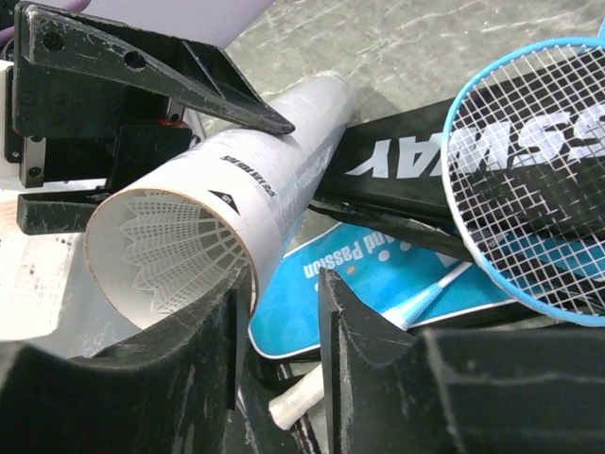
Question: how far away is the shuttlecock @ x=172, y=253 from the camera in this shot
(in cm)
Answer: Approximately 17.2 cm.

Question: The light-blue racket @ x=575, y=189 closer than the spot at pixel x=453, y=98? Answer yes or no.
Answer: Yes.

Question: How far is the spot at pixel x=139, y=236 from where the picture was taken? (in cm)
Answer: Approximately 16.0 cm.

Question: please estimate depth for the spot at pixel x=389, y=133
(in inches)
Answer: Approximately 17.1 in.

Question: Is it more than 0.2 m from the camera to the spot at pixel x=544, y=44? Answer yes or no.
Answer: Yes.

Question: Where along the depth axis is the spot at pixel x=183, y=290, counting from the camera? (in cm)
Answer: Approximately 17.2 cm.

